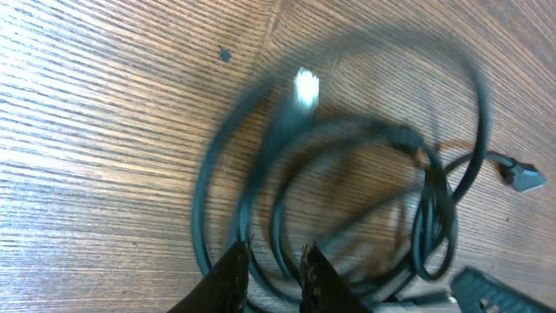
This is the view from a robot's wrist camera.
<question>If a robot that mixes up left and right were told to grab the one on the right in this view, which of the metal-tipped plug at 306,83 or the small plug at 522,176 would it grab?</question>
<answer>the metal-tipped plug</answer>
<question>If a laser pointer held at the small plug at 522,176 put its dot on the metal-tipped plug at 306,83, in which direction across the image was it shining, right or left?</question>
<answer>left</answer>
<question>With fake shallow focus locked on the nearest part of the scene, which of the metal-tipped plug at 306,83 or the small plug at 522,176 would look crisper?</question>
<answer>the metal-tipped plug</answer>
